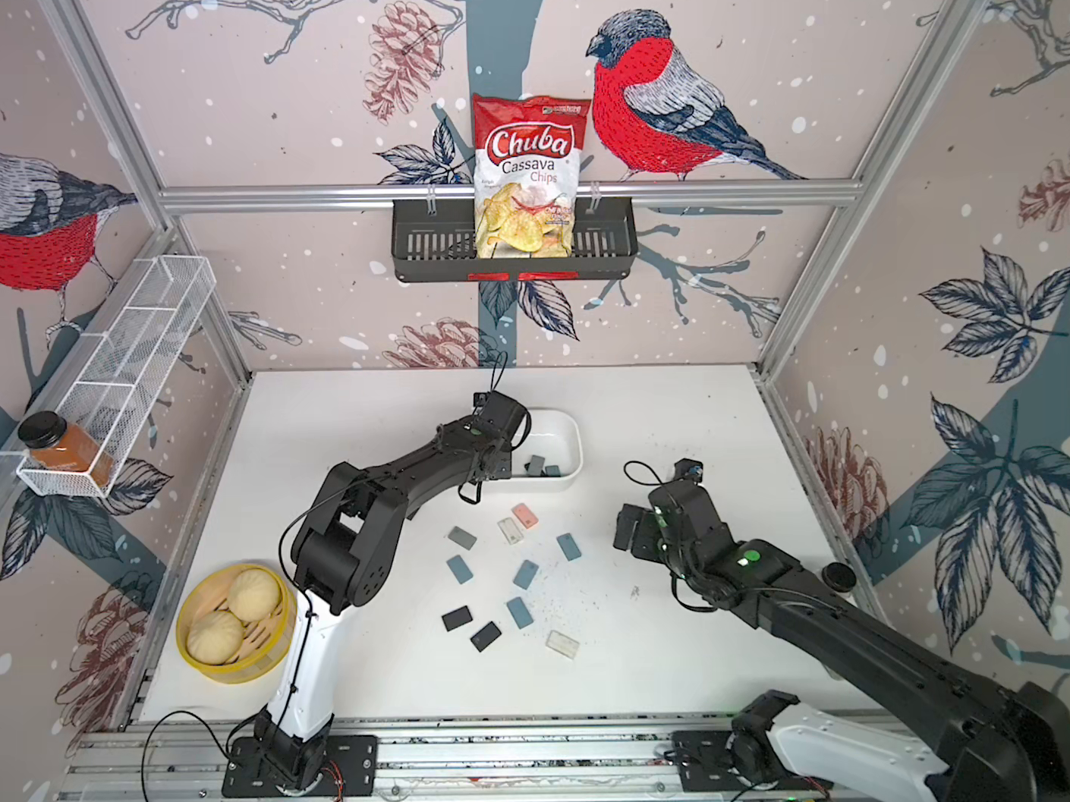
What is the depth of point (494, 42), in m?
0.813
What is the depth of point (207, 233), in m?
1.023
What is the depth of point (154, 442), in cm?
97.2
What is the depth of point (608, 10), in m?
0.781
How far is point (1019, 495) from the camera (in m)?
0.701
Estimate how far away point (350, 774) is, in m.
0.733
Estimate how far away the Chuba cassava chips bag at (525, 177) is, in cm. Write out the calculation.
Physical size ≈ 16.4 cm
Edge pixels: (473, 177), (577, 177)
Apparent size = 577 − 473 = 104 px
Focal length ≈ 550 px
Distance = focal length × physical size ÷ apparent size = 550 × 16.4 ÷ 104 = 86.7 cm
